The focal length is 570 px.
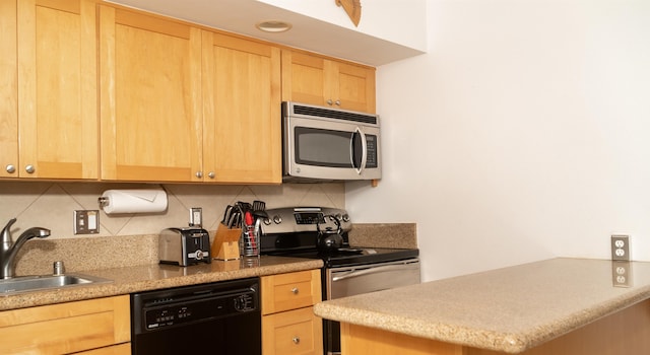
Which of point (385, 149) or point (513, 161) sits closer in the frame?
point (513, 161)

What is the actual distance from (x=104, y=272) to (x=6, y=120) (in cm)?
81

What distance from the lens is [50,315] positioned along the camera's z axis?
76.7 inches

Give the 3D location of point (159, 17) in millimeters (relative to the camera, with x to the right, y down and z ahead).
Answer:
(-774, -750, 2654)

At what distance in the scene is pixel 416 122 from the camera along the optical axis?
11.3 feet

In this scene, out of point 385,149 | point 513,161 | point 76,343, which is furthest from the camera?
point 385,149

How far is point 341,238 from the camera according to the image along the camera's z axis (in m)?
3.40

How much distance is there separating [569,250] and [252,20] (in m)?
1.91

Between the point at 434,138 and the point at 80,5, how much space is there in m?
1.99

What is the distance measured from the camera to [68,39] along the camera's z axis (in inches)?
92.4

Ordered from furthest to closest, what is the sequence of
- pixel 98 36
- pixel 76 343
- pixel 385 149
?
pixel 385 149, pixel 98 36, pixel 76 343

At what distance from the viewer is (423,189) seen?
3396 millimetres

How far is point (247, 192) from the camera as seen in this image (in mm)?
3371

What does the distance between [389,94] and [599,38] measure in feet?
4.28

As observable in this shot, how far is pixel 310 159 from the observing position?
3229mm

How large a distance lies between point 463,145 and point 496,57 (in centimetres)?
51

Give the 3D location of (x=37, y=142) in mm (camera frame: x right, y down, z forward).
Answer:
(-1139, -139, 2240)

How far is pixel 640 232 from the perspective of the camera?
253 centimetres

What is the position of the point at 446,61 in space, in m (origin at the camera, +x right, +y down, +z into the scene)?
(0.71, -0.68, 3.30)

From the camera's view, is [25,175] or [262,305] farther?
[262,305]

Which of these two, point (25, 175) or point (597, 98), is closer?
point (25, 175)

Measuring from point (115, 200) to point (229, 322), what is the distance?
0.80 meters

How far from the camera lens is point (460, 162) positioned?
3211 millimetres
